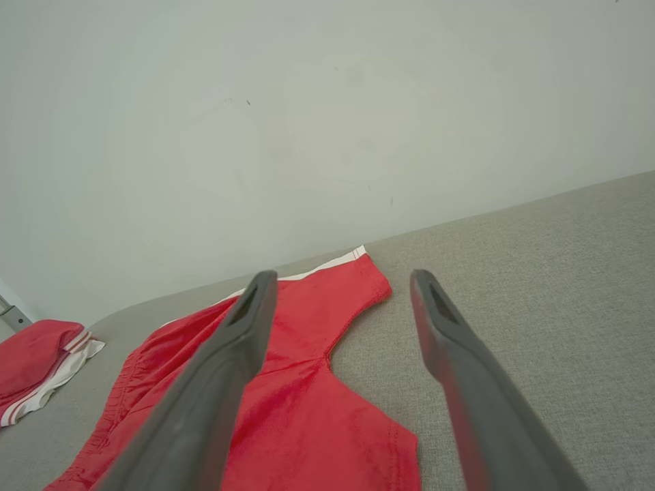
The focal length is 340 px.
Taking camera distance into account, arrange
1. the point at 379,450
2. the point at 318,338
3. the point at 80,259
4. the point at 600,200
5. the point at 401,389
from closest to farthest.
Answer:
1. the point at 379,450
2. the point at 401,389
3. the point at 318,338
4. the point at 600,200
5. the point at 80,259

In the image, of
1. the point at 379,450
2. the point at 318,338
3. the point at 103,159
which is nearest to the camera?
the point at 379,450

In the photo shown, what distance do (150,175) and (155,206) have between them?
0.068 meters

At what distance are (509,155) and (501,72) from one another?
13.0 cm

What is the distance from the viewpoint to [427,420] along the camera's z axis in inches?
8.69

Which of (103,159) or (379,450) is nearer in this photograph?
(379,450)

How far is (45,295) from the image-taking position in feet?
3.088

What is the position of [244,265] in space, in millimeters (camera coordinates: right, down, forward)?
(-182, 45, 753)

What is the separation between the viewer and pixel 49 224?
806 millimetres

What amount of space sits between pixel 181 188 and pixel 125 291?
14.36 inches

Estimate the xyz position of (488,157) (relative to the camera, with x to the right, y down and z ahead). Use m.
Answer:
(0.269, -0.147, 0.540)

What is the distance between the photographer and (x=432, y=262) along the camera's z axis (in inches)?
14.41

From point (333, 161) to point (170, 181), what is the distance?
336mm

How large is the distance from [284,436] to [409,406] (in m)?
0.097

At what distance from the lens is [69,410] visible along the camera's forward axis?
0.399 meters

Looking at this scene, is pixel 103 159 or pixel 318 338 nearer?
pixel 318 338

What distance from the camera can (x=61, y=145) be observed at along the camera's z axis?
696 mm

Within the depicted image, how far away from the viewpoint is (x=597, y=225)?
1.049 ft

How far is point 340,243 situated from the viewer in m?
0.676

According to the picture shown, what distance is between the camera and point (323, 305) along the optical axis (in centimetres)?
35.9

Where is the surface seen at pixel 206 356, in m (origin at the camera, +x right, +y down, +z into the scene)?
(-0.027, 0.025, 0.076)

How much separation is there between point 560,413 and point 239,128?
59.5 cm

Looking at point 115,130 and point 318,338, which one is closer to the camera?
point 318,338
